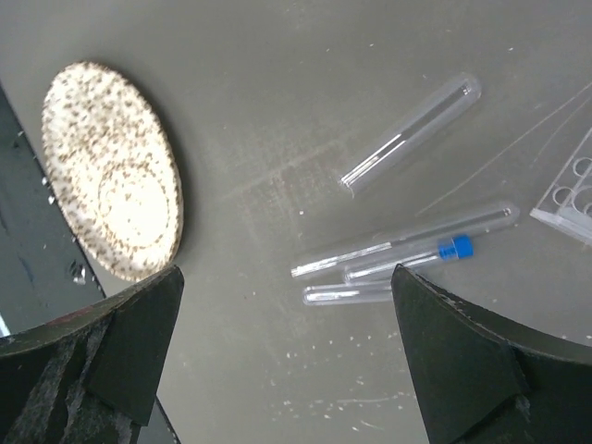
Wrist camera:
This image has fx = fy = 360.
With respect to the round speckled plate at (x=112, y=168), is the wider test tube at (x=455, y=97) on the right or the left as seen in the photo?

right

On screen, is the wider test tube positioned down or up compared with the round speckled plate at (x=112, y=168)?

up

